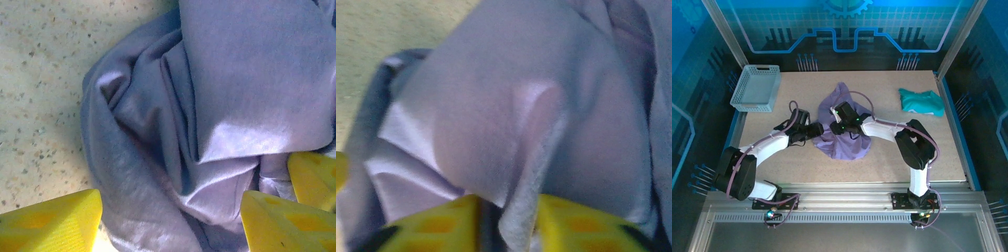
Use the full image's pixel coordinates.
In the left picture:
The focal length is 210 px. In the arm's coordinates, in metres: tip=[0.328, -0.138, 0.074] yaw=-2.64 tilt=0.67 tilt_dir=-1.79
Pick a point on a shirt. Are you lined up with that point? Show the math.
Shirt: pixel (246, 78)
Going straight down, the gripper lands at: (154, 189)
Gap right in the image: about 0.039 m
Gap up in the image: about 0.058 m
Image right, in the arm's axes = (cos(yaw), sin(yaw)) = (cos(-2.64), sin(-2.64)) = (-0.877, -0.481)
Image up, in the arm's axes = (-sin(yaw), cos(yaw)) = (0.481, -0.877)
Move = gap right * image right + gap up * image up = 0.039 * (-0.877, -0.481) + 0.058 * (0.481, -0.877) = (-0.006, -0.070) m
Goal = tip + move = (0.328, -0.138) + (-0.006, -0.070) = (0.322, -0.208) m
Length of the move = sqrt((-0.006)^2 + (-0.070)^2) = 0.070 m
Lined up (within 0.02 m)? 0.070 >= 0.02, so no
